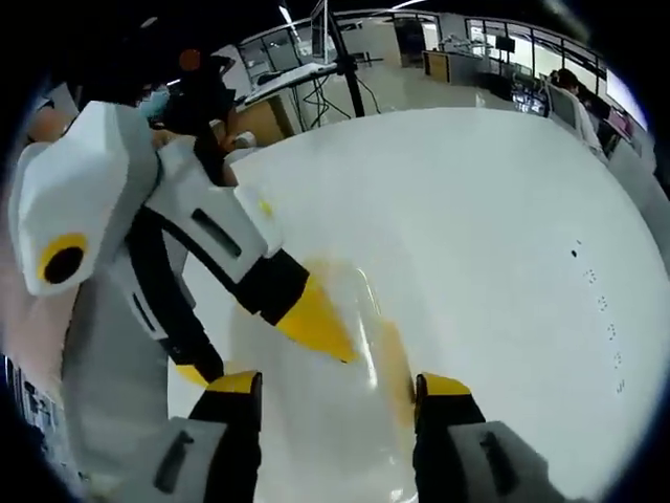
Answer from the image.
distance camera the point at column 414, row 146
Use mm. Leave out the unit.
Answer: 343
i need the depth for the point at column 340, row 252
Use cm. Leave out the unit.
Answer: 25.3
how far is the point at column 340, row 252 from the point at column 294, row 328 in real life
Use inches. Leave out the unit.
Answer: 6.6
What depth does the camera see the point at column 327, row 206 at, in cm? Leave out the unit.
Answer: 30.0
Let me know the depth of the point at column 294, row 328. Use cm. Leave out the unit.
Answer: 9.2
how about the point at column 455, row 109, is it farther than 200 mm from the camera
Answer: Yes.
